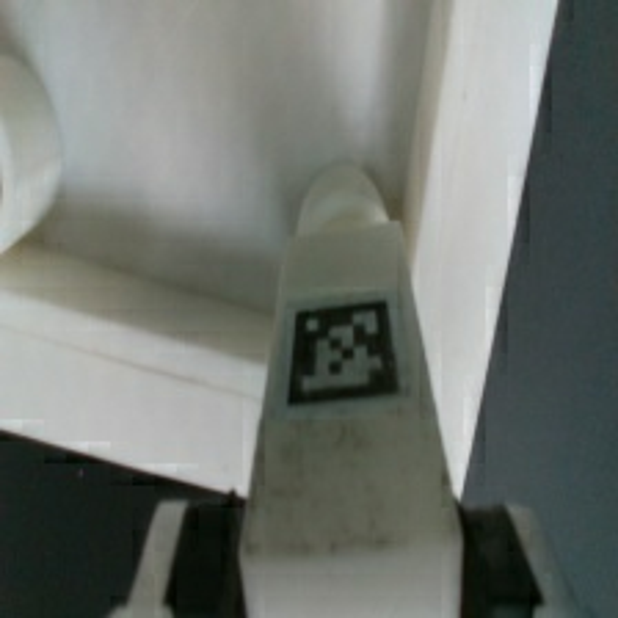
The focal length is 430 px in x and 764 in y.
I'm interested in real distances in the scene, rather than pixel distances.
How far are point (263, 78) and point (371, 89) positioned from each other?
36 millimetres

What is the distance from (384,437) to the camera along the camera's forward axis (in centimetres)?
6.9

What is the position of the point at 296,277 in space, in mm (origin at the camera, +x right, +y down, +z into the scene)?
(-4, -4, 104)

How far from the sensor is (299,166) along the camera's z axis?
0.492 feet

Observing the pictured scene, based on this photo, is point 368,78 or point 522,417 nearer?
point 368,78

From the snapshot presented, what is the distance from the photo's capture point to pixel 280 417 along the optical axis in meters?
0.073

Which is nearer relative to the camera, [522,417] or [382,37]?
[382,37]

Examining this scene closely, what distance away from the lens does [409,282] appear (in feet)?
0.319

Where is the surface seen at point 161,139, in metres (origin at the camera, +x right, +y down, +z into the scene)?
(-0.052, -0.032, 0.149)

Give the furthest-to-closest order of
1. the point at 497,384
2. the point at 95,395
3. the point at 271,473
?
the point at 497,384, the point at 95,395, the point at 271,473

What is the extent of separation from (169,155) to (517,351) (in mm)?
133

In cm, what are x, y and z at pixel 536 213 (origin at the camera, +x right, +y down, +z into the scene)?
(7.9, -1.8, 15.5)

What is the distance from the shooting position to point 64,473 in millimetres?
175

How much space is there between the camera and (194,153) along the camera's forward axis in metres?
0.150

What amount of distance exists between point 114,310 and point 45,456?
0.065 metres

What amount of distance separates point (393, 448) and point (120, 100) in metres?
0.122

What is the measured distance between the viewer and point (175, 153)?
0.491 feet

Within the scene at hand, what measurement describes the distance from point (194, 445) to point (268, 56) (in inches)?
2.97

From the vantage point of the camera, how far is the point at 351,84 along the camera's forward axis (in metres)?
0.145

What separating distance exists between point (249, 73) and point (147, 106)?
1.38 inches

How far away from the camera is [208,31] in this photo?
0.468ft

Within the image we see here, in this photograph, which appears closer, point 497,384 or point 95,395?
point 95,395

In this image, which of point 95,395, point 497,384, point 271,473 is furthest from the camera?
point 497,384
